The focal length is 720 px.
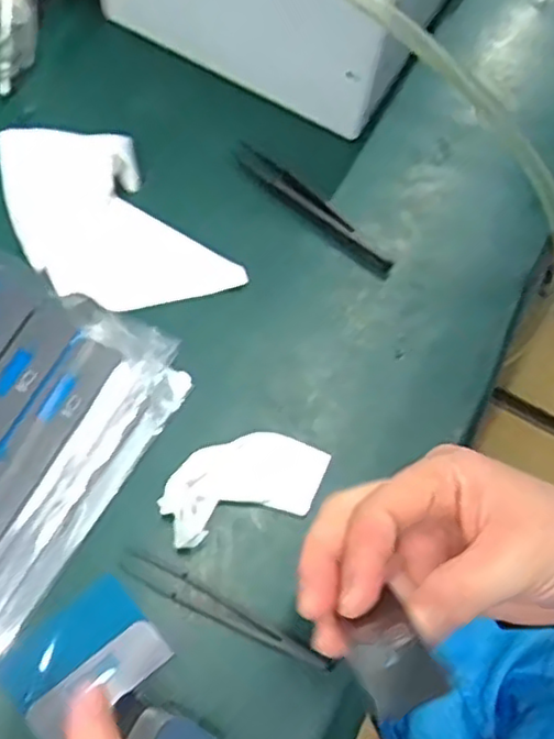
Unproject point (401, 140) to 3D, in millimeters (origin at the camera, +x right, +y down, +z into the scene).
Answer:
(73, -132, 457)

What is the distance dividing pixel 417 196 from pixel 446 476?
222 mm

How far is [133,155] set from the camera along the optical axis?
0.421m

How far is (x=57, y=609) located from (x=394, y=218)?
0.281 meters

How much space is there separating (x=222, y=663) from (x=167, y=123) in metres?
0.300

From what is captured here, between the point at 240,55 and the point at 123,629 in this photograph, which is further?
the point at 240,55

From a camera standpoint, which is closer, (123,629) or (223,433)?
(123,629)

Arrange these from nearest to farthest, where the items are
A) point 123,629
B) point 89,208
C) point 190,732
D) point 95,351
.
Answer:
point 190,732 → point 123,629 → point 95,351 → point 89,208

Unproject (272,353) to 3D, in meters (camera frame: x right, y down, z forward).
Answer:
(-0.003, -0.007, 0.389)

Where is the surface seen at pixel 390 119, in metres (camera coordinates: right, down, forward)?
(0.066, -0.145, 0.461)

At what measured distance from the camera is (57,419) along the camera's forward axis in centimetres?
34.4

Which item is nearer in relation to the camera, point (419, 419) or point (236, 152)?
point (419, 419)

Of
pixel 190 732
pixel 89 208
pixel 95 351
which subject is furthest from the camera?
pixel 89 208

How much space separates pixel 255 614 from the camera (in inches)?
13.47

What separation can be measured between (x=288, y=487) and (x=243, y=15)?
10.01 inches

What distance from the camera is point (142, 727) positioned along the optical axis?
11.19 inches

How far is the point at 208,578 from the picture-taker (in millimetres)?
343

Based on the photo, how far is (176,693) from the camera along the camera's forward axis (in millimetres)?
319

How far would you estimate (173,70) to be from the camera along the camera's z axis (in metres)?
0.457

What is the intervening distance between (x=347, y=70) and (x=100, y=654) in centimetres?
32.3

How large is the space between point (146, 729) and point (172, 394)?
0.534 feet

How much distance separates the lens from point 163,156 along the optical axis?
426 mm

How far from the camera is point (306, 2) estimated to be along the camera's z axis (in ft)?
1.280
